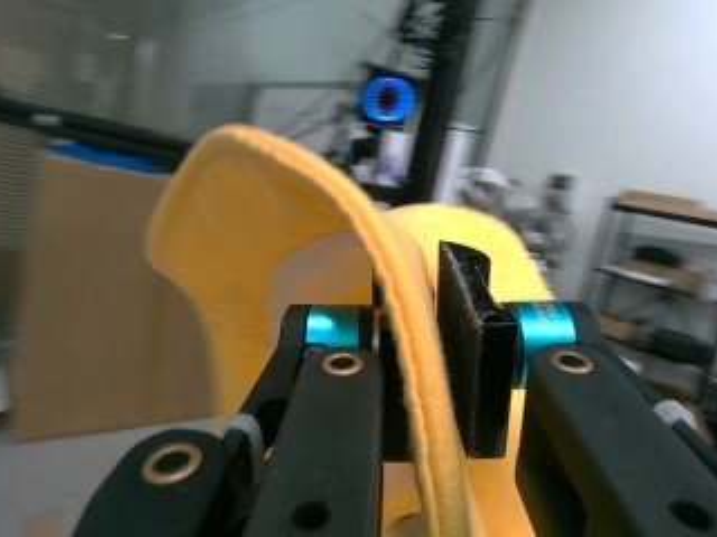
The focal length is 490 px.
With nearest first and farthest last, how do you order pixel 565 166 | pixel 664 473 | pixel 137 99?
pixel 664 473
pixel 137 99
pixel 565 166

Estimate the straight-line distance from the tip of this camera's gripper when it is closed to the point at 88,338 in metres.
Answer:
1.541

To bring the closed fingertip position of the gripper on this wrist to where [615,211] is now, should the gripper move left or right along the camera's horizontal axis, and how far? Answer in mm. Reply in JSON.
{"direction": "right", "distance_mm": 1504}

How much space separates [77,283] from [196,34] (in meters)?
1.312

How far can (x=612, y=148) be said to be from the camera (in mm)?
2959

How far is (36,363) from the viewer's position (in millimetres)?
1350

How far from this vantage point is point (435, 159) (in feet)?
4.118

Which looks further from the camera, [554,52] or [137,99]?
[554,52]

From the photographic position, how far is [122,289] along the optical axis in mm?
1448

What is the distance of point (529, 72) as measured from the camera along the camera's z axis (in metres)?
3.371

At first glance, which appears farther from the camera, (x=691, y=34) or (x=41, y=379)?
(x=691, y=34)

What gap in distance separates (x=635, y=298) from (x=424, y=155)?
234.7cm

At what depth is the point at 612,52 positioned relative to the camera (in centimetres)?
297.6

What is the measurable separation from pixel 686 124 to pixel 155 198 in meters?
2.810

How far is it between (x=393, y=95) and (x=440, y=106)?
21.7 cm

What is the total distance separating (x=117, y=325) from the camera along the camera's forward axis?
146.4 cm

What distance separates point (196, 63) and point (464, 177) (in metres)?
1.472

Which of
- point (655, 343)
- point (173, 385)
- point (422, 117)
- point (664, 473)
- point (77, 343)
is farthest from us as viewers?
point (655, 343)

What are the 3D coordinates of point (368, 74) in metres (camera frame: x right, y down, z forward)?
(0.022, -0.411, 1.030)

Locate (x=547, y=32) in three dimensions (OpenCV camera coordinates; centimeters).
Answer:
(130.5, -162.9, 329.2)

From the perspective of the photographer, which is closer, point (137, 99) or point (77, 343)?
point (77, 343)

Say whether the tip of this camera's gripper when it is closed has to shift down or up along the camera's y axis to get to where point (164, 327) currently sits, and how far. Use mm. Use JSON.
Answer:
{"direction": "down", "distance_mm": 180}

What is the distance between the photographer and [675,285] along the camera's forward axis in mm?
2552

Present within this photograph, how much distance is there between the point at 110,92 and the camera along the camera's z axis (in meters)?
1.992

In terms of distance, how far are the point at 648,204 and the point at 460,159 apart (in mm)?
1206

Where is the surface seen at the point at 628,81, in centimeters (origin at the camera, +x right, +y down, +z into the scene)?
(165.3, -114.6, 290.4)

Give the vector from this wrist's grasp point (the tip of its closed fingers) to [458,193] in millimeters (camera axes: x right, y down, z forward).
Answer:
(533, -418, 2528)
